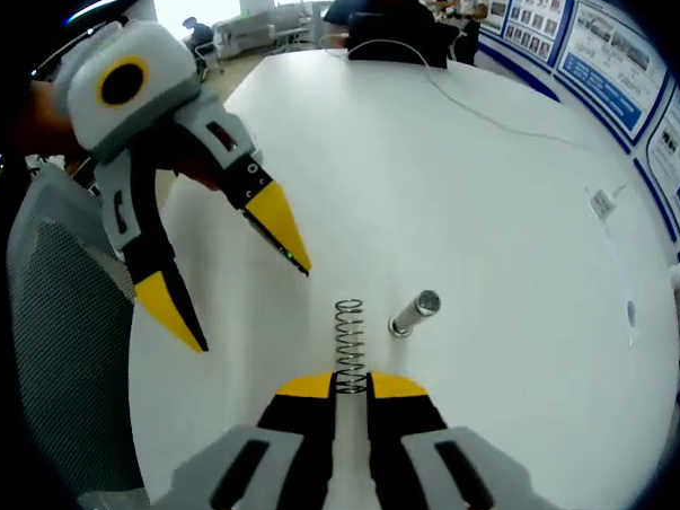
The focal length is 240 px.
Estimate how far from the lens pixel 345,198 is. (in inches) 7.7 in
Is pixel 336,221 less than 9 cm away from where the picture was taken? No
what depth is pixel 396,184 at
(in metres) 0.202 m
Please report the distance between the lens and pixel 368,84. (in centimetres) 31.2 cm
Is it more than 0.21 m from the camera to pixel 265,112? Yes
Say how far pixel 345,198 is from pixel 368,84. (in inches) 10.3 in
